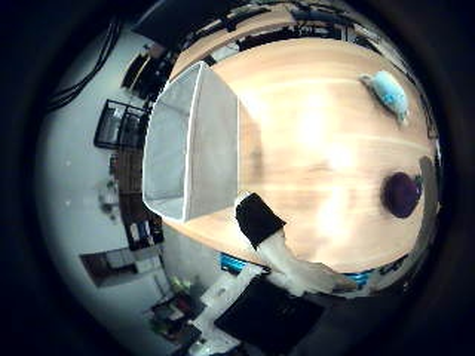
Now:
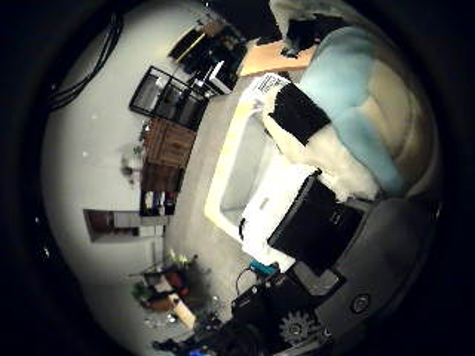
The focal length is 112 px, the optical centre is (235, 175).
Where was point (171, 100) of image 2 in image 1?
[131, 127]
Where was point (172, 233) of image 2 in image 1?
[170, 261]
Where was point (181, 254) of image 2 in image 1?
[185, 279]
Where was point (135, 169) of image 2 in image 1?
[113, 204]
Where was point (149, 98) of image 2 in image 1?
[110, 131]
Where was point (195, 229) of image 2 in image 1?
[186, 249]
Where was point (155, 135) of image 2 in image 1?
[122, 166]
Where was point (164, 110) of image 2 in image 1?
[126, 139]
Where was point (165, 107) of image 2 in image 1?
[127, 136]
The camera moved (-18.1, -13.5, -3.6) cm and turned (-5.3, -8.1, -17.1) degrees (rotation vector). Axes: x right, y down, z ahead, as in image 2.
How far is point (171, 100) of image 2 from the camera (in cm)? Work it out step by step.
Same point in image 1: (131, 127)
Lens distortion: too large to triangulate
Depth ≈ 178.5 cm
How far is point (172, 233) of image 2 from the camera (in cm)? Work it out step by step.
Same point in image 1: (170, 261)
Lens distortion: too large to triangulate
Depth ≈ 238.7 cm
